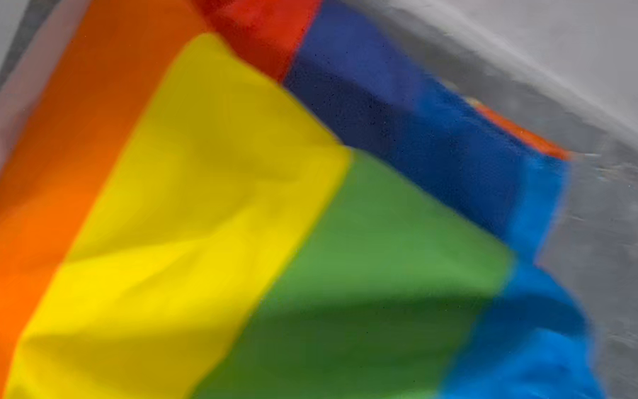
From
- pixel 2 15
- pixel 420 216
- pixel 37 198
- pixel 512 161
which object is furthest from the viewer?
pixel 512 161

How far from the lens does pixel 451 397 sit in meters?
0.166

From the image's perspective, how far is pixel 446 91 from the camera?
26.4 centimetres

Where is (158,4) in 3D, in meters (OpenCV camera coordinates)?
(-0.060, -0.067, 0.173)

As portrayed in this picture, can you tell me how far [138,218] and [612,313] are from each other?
354 mm

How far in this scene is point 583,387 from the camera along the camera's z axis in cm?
18.3

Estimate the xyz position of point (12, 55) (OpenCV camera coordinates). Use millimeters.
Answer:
(-151, -68, 212)

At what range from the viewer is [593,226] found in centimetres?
38.9

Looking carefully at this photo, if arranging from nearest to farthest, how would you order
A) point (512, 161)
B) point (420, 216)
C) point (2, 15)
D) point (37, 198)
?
point (37, 198) → point (420, 216) → point (2, 15) → point (512, 161)

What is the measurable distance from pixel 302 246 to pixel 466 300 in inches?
2.31

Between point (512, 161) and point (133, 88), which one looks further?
point (512, 161)

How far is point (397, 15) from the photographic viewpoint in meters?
0.329

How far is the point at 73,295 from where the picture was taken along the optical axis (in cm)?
14.3

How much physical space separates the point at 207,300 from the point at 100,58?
92 millimetres

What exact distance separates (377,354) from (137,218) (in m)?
0.091

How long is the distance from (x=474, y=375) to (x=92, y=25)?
17.8 cm

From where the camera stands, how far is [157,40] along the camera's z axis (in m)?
0.166

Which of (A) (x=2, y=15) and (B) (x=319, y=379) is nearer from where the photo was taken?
(B) (x=319, y=379)

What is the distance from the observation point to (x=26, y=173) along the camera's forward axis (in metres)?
0.149

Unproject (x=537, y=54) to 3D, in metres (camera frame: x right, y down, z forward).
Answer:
(0.134, -0.086, 0.377)

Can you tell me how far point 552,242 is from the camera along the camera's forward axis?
14.56 inches

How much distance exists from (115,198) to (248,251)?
0.049m

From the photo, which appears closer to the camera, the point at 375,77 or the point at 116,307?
the point at 116,307
